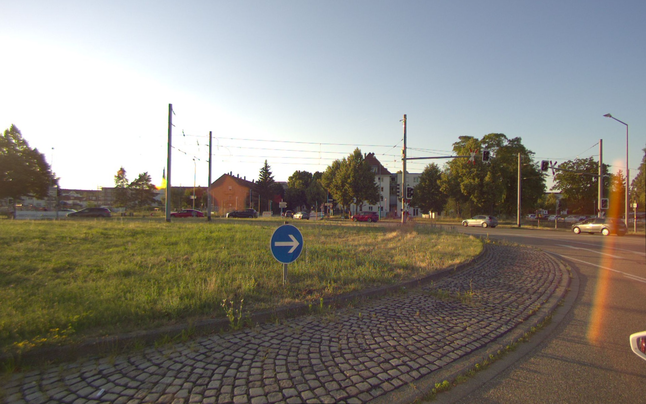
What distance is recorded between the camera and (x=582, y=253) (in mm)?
11701

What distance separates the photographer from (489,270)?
744cm

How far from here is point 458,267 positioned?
7.56 metres

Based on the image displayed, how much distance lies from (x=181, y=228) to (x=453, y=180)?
4187cm

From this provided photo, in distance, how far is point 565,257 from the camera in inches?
415

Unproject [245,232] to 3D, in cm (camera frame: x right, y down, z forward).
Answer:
(-298, 102, 1231)

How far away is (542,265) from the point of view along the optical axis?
8543 mm

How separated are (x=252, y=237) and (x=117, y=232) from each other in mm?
4739

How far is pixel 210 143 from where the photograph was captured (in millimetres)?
33341

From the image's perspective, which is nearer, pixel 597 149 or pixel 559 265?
pixel 559 265

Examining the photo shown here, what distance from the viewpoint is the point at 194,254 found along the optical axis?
23.6 ft

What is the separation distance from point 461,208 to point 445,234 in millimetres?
51007

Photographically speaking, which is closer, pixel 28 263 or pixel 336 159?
pixel 28 263

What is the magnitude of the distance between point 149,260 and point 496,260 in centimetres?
850

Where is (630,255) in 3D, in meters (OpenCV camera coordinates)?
(10.77, 1.71, 11.70)

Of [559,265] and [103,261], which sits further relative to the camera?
[559,265]

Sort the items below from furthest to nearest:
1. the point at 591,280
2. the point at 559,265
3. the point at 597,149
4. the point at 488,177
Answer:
the point at 488,177, the point at 597,149, the point at 559,265, the point at 591,280

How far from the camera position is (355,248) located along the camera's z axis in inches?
376

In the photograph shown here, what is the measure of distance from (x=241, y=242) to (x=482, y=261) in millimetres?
6469

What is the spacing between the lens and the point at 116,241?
9.53m

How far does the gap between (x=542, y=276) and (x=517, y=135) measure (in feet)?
173

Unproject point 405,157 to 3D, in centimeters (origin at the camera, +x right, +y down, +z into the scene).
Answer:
(639, -364, 2644)

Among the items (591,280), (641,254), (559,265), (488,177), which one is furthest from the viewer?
(488,177)
